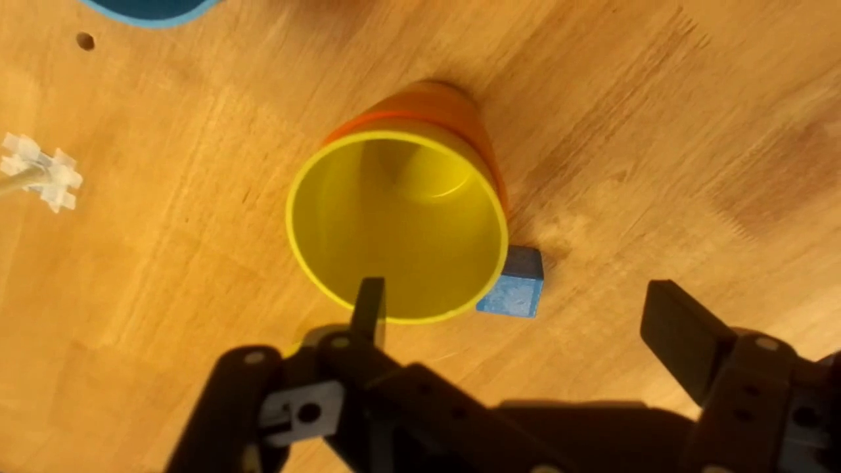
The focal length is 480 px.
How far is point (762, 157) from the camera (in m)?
0.237
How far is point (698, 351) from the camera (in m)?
0.130
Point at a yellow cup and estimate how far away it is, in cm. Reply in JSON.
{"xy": [395, 215], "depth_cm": 24.1}
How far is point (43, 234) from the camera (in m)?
0.329
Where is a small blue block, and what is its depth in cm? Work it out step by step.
Location: (512, 299)
Edge pixels: (505, 314), (519, 246)
Apparent size = sqrt((519 - 505)^2 + (314 - 246)^2) = 69 px
True size: about 4.0 cm
Distance from the camera = focal length * true size / apparent size = 480 * 4.0 / 69 = 27.8 cm
